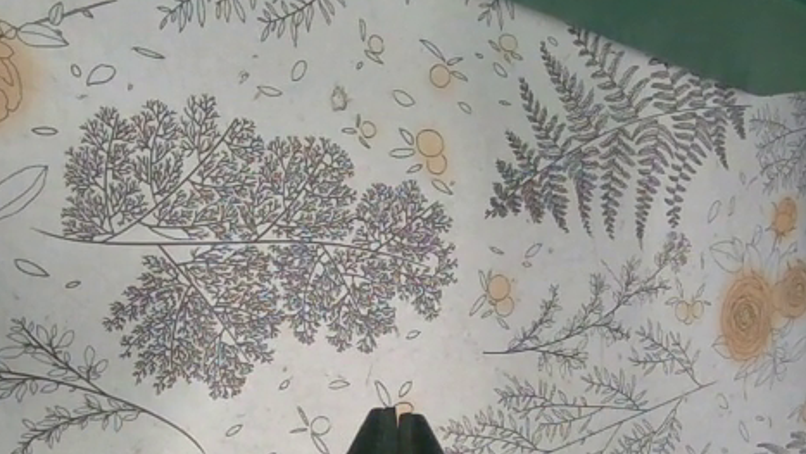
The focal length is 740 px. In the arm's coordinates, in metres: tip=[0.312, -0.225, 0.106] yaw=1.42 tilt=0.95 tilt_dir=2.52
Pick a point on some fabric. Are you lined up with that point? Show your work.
Fabric: at (157, 185)
Going straight down, the gripper lands at: (237, 373)
Error right in the image ≈ -0.024 m
Error up in the image ≈ 0.056 m
Image right, in the arm's axes = (cos(yaw), sin(yaw)) = (cos(1.42), sin(1.42)) = (0.150, 0.989)
Image up, in the arm's axes = (-sin(yaw), cos(yaw)) = (-0.989, 0.150)
Move = error right × image right + error up × image up = -0.024 × (0.150, 0.989) + 0.056 × (-0.989, 0.150) = (-0.059, -0.015) m
Goal = tip + move = (0.312, -0.225) + (-0.059, -0.015) = (0.253, -0.240) m
Distance to move = √((-0.059)² + (-0.015)²) = 0.061 m
Lined up (within 0.02 m)? 0.061 ≥ 0.02, so no
